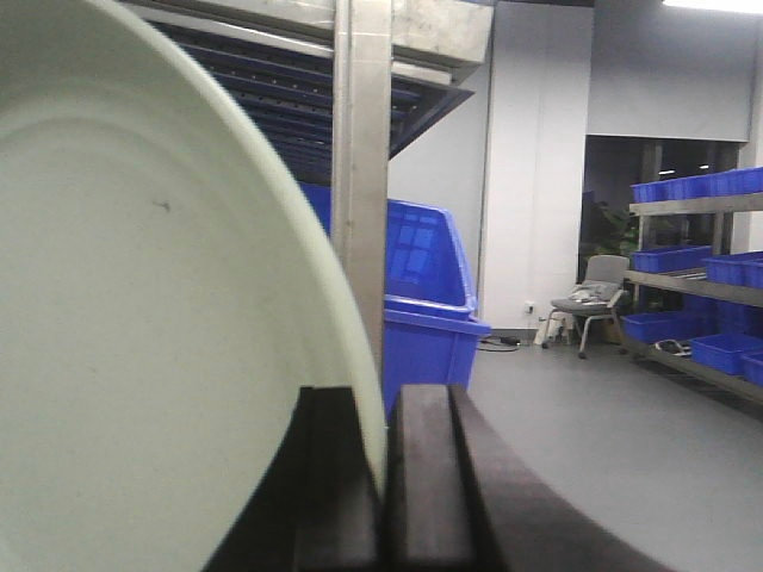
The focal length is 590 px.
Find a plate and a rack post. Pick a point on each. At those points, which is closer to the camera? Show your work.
Plate: at (155, 310), depth: about 15.9 cm
Rack post: at (361, 155), depth: about 67.2 cm
Depths: 15.9 < 67.2
Closer: plate
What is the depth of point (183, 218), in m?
0.151
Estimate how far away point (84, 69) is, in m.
0.142
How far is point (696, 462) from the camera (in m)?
2.362
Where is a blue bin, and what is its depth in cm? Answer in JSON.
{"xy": [422, 304], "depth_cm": 75.7}
